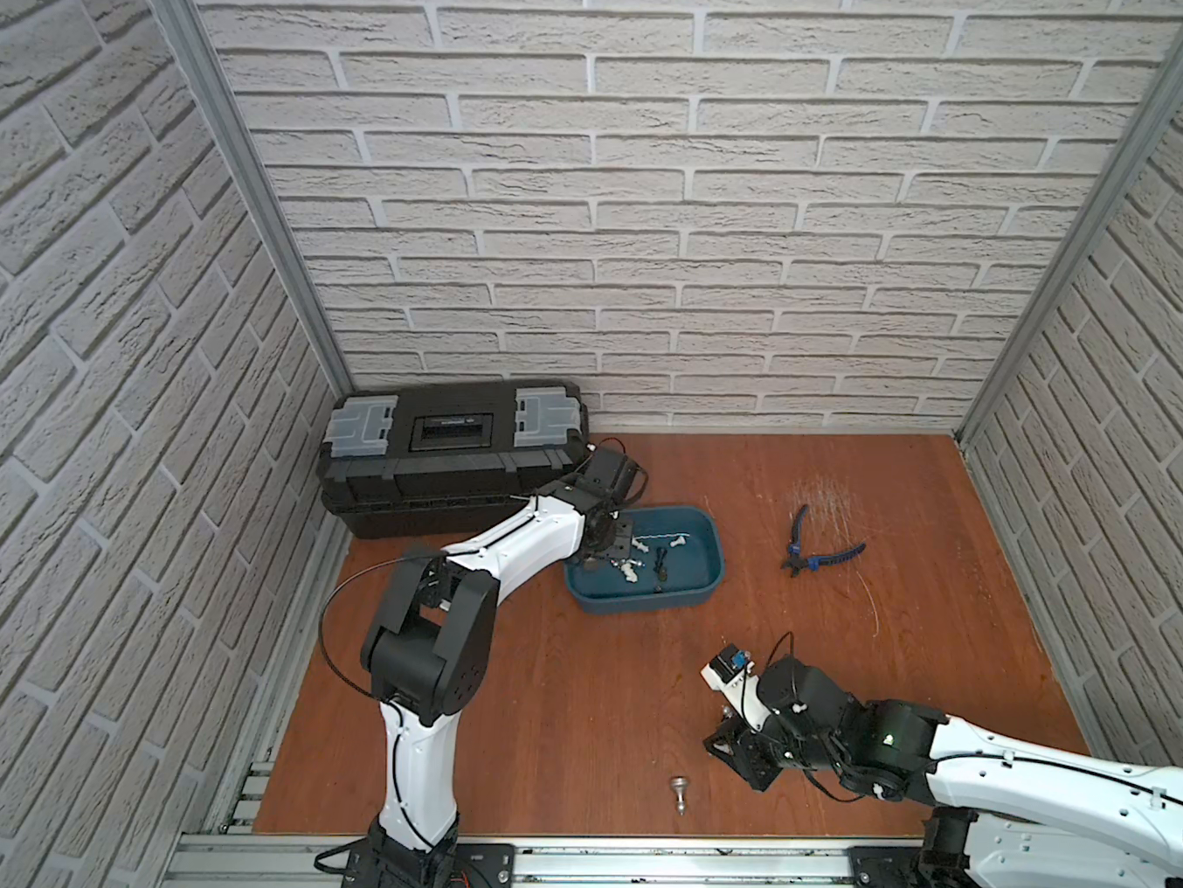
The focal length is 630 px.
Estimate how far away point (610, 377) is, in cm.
117.5
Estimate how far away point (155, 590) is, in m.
0.72
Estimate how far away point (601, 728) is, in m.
0.88
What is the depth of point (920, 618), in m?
0.98
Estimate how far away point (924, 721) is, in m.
0.58
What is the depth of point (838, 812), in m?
0.81
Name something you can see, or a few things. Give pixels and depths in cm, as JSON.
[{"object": "blue handled pliers", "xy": [795, 562], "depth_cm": 103.2}]
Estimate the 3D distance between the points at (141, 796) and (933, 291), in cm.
128.7
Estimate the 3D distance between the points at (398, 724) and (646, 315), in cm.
75.9
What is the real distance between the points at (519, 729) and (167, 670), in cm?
42.9
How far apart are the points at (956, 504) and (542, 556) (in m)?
0.83
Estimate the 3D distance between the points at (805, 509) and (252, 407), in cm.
88.3
